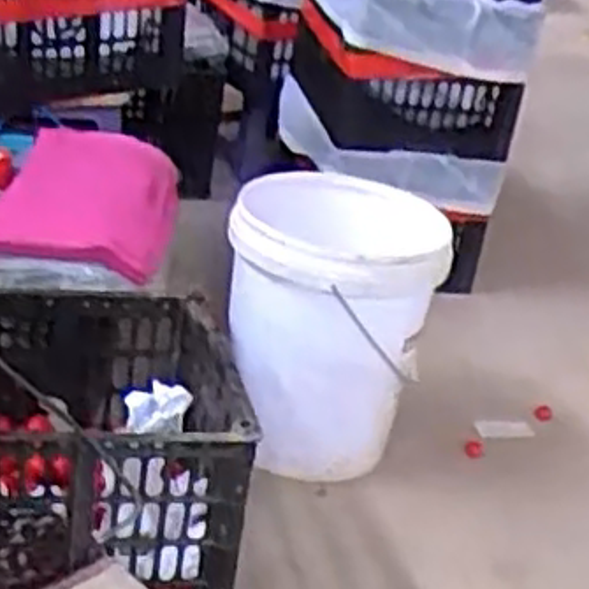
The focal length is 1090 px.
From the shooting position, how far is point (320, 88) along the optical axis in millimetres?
2165

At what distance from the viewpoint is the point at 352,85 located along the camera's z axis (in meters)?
2.074

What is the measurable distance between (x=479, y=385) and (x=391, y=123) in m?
0.527

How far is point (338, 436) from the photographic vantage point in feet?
4.912

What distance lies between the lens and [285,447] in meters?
1.512

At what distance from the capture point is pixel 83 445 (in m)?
1.089

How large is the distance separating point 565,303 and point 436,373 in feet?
1.953

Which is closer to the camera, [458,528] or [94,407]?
[94,407]

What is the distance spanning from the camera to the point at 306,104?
7.275 ft

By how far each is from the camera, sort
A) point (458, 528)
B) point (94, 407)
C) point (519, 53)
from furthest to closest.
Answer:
point (519, 53) > point (458, 528) > point (94, 407)

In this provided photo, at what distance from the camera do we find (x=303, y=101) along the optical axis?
7.339ft

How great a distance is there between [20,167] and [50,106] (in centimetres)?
24.8

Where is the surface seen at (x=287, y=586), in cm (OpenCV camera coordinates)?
(-0.8, 35.3, 131.3)

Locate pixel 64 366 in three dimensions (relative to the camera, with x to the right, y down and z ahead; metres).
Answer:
(-0.293, 0.092, 1.369)

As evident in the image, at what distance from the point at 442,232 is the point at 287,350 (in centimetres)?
25.8

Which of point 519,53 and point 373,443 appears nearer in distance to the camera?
point 373,443

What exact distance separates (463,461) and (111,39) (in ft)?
2.859

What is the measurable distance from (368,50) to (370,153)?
19.5 cm

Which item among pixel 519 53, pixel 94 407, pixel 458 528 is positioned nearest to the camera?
pixel 94 407

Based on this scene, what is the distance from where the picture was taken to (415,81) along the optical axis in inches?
78.05

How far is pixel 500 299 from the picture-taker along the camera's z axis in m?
2.206

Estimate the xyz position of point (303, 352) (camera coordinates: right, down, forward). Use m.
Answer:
(0.012, 0.078, 1.461)

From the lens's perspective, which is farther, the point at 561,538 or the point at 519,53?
the point at 519,53
